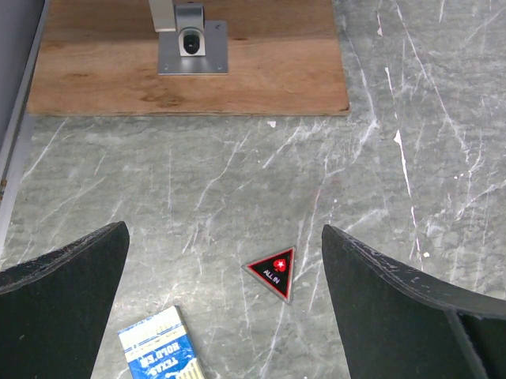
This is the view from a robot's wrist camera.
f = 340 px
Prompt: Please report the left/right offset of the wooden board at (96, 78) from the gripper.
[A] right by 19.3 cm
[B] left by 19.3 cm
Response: [B]

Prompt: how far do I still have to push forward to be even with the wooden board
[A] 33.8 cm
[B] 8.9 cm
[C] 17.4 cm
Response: [A]

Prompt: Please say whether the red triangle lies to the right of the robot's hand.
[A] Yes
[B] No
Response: [A]

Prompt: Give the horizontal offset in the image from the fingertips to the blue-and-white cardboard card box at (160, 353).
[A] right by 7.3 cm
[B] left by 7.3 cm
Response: [B]

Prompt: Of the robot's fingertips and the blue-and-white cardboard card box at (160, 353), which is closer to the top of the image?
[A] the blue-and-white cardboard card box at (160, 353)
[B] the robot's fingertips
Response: [B]

